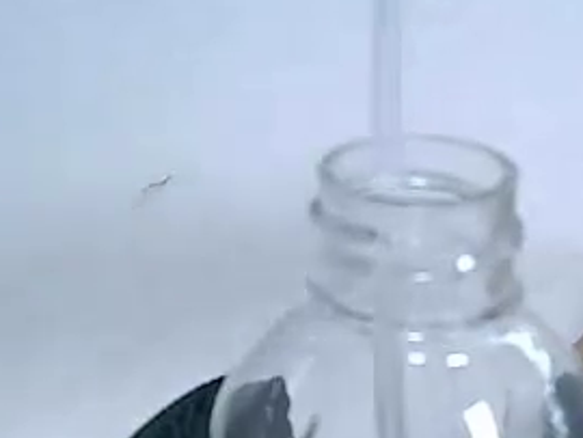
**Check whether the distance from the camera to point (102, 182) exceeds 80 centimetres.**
No.

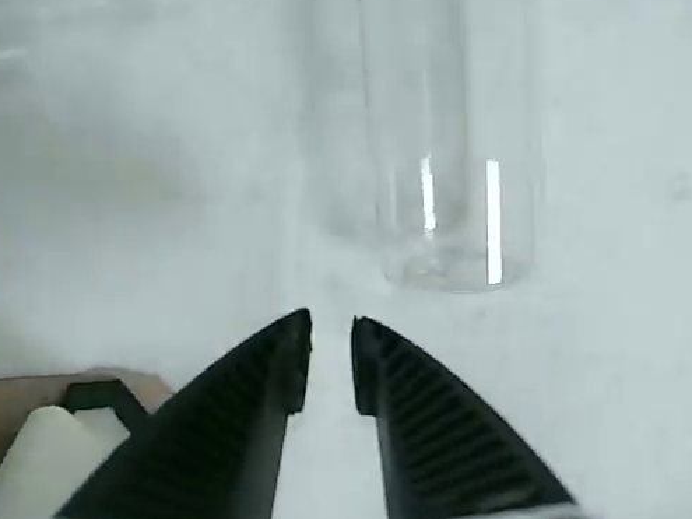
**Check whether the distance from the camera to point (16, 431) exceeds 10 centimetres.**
Yes.

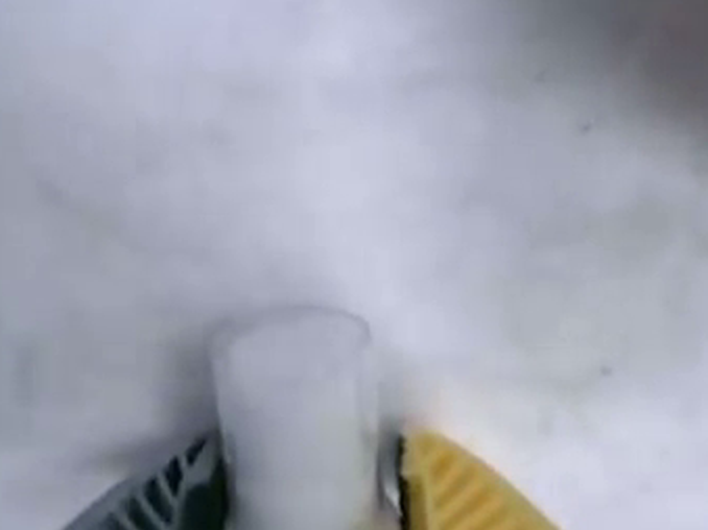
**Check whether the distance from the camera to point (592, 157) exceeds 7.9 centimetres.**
Yes.

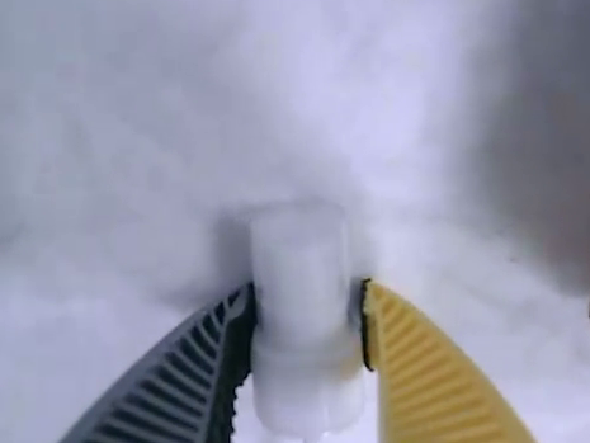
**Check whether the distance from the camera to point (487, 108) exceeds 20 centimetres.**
No.

